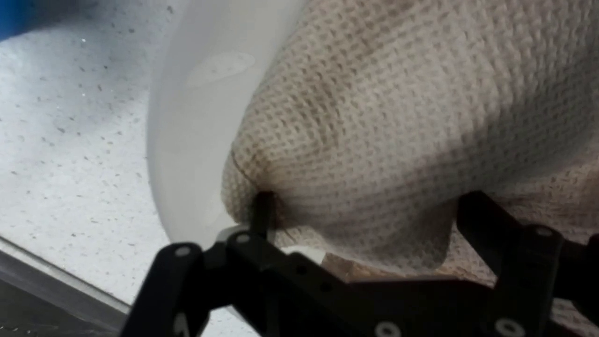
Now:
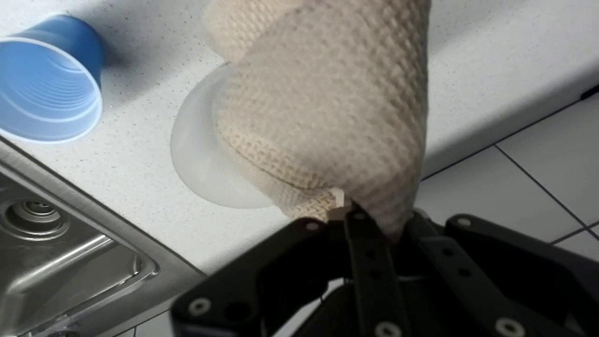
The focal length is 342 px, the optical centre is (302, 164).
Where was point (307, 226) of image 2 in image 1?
on the gripper
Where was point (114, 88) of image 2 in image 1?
[84, 78]
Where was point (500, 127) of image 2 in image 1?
out of view
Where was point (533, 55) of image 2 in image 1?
out of view
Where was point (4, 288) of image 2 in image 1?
out of view
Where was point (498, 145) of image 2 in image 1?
out of view
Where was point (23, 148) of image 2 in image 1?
out of view
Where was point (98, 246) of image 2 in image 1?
out of view
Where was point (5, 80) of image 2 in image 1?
out of view
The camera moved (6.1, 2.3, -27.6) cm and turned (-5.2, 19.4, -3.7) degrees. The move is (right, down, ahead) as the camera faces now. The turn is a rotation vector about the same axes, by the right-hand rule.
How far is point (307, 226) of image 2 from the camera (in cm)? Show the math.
Same point in image 1: it moves with the camera, so can't triangulate
Estimated depth ≈ 12.0 cm
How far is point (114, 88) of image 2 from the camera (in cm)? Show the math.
Same point in image 1: (84, 78)
Lens distortion: small
Without the rotation = (84, 78) rotated by (5.2, -19.4, 3.7) degrees = (-138, -20)
Disparity in x = -138 - 114 = -252 px
Pixels from centre = -138 - 302 = -440 px
Depth = (focal length * move right - pixels from centre * move ahead) / disparity = (342 * 6.1 - (-440) * (-27.6)) / (-252) = (2086.2 - 12144) / (-252) = -10057.8 / (-252) = 39.9 cm
